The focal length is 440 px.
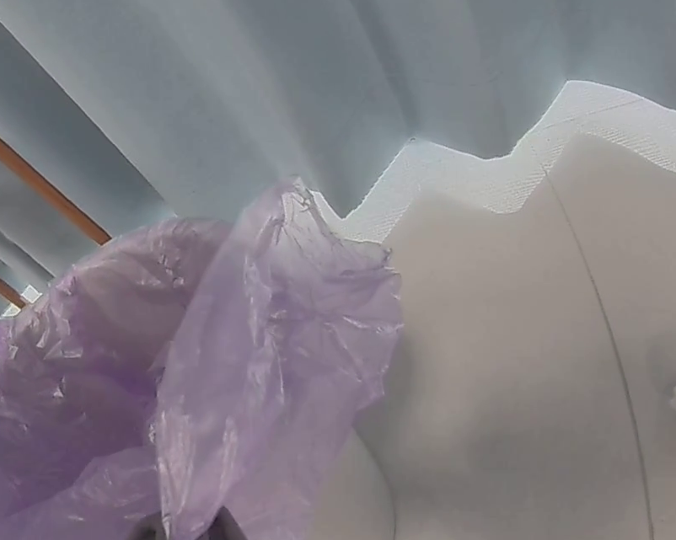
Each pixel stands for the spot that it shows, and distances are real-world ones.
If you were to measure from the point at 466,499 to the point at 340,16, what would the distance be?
0.446m

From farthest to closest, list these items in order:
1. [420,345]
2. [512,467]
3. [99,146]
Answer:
[99,146] > [420,345] > [512,467]

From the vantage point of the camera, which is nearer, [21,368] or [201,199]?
[21,368]

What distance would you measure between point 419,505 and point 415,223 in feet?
0.979

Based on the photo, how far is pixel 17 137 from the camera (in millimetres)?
464

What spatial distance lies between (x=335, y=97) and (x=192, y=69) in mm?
181

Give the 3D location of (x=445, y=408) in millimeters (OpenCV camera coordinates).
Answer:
(91, 110, 359)

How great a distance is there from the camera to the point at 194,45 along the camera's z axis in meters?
0.462

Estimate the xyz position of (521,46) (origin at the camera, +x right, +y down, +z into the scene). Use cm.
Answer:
(18.8, -21.2, 41.1)

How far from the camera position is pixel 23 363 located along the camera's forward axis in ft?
0.658

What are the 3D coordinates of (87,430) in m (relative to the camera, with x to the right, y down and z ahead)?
(-0.142, 0.096, 0.217)

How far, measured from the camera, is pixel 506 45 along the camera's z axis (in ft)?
1.296

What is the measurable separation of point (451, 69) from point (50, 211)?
625mm

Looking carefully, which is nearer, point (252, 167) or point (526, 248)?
point (526, 248)

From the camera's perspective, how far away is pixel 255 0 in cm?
35.3

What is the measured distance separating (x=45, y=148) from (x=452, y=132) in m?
0.513

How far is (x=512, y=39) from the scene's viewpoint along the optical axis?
0.399 metres

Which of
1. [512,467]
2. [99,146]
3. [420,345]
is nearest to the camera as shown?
[512,467]

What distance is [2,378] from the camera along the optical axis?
0.190 metres

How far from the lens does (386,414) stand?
375 mm

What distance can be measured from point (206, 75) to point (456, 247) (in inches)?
13.66

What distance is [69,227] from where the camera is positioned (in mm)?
651

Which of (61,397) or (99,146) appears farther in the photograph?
(99,146)
